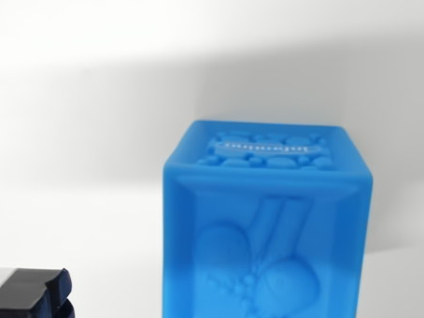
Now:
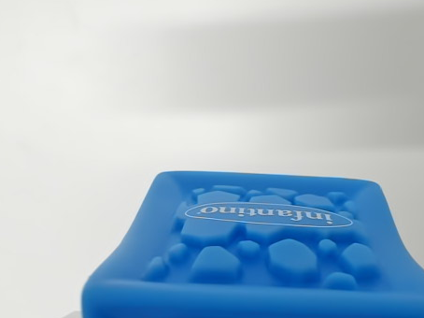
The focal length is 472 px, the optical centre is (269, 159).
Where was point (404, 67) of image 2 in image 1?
out of view
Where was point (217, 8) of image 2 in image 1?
out of view
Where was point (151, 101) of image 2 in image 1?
[113, 142]
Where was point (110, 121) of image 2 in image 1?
[52, 173]
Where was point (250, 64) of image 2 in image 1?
[265, 80]
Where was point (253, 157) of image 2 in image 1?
hidden
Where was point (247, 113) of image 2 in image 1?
hidden
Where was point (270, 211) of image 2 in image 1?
moved
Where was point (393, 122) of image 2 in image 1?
out of view
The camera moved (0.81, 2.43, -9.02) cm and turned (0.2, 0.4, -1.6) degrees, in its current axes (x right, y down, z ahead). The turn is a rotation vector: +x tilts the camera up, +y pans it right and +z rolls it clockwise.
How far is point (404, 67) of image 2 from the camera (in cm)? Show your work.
Same point in image 1: out of view, so can't triangulate
Estimated depth ≈ 24.9 cm
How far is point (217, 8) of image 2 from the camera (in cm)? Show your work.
Same point in image 1: out of view, so can't triangulate
Estimated depth ≈ 24.3 cm
